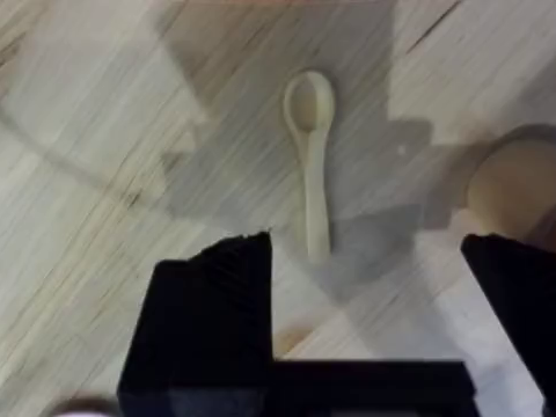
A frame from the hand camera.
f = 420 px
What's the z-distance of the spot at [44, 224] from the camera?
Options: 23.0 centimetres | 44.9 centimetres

23.0 centimetres

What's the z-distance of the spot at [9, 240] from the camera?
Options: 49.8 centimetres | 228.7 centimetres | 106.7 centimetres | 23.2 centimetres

23.2 centimetres

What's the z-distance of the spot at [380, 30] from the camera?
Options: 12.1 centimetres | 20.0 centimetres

20.0 centimetres

